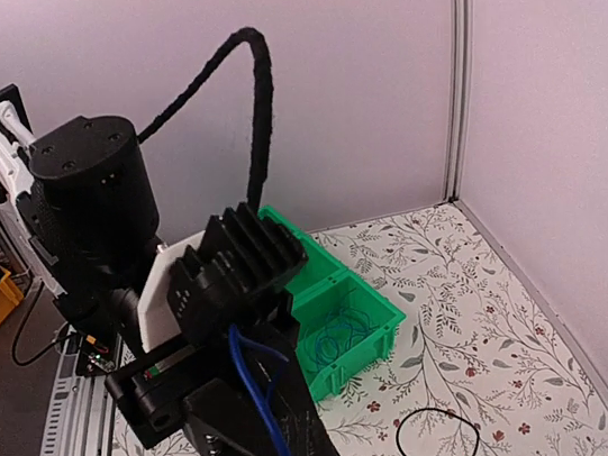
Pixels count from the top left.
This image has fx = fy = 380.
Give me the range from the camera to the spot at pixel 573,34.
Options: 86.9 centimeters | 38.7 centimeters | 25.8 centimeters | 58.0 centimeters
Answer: 38.7 centimeters
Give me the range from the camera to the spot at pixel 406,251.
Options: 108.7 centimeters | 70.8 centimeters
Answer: 70.8 centimeters
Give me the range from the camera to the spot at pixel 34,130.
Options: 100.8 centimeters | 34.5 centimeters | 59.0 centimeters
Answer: 59.0 centimeters
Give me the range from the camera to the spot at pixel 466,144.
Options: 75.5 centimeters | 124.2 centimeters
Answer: 75.5 centimeters
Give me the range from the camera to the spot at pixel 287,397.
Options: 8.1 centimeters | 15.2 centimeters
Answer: 15.2 centimeters
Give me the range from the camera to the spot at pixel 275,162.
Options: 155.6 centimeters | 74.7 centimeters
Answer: 74.7 centimeters
